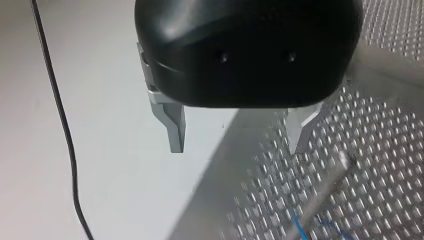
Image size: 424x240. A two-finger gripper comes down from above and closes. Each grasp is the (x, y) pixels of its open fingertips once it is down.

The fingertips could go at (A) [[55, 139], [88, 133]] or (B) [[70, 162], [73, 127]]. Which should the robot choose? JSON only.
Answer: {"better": "A", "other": "finger_hits_object"}

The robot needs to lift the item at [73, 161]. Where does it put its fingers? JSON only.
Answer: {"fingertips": [[50, 153], [93, 134]]}

